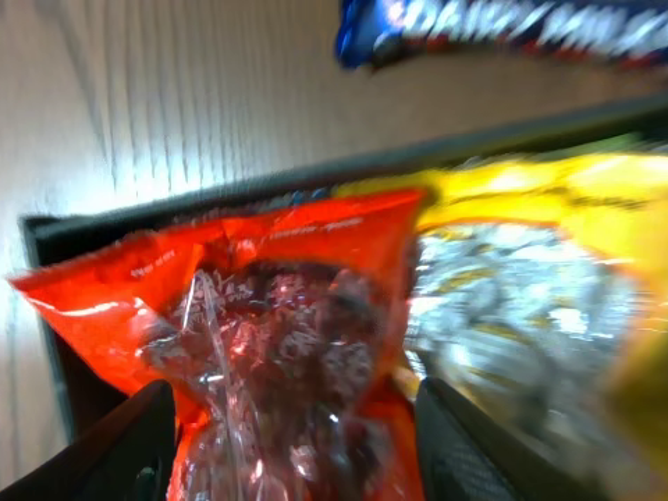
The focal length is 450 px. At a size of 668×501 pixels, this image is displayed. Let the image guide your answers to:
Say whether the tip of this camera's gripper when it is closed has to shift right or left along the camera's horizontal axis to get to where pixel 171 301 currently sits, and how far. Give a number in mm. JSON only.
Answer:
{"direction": "left", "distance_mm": 31}

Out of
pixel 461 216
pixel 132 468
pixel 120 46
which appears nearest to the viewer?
pixel 132 468

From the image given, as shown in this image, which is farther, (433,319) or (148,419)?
(433,319)

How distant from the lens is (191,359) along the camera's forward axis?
112mm

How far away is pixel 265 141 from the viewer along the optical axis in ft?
0.611

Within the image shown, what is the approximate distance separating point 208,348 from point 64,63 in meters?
0.167

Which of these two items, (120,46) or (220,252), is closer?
(220,252)

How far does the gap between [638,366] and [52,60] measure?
251 millimetres

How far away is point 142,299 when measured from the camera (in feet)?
0.361

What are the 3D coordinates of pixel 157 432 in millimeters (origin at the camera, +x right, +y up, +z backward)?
(-34, -35, -85)

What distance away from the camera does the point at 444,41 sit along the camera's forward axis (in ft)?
0.503

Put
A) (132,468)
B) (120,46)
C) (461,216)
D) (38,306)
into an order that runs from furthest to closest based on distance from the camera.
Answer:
1. (120,46)
2. (461,216)
3. (38,306)
4. (132,468)

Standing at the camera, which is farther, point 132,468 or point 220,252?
point 220,252

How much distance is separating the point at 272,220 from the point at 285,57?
0.307ft

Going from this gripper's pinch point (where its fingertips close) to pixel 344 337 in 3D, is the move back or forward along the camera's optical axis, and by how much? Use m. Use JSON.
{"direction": "forward", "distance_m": 0.029}

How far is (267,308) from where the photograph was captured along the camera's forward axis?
11.6 cm

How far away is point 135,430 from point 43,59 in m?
0.200

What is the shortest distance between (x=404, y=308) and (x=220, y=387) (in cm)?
5.6

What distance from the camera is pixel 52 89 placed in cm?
19.8

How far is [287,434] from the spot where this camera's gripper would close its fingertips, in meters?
0.029

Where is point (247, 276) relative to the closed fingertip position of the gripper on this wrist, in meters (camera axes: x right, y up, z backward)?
(-0.013, 0.028, -0.020)

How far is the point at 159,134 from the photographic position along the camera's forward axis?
0.630ft

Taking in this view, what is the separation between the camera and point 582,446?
0.413ft

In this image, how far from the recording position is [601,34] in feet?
0.466

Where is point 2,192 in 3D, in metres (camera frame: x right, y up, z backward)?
(-0.162, 0.028, -0.204)

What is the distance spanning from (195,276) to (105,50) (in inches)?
5.64

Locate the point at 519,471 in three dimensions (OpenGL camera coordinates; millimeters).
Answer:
(25, -30, -64)
